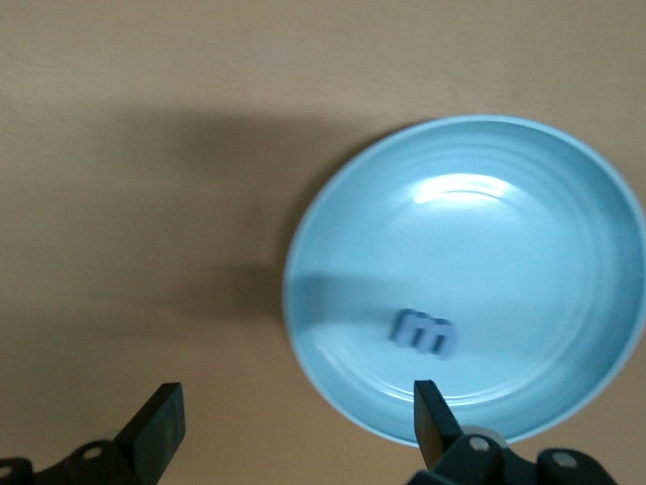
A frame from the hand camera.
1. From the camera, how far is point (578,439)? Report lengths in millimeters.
263
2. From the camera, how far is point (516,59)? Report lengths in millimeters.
204
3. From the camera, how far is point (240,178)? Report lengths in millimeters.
225
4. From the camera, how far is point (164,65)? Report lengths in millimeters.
211
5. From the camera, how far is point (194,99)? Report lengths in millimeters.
215
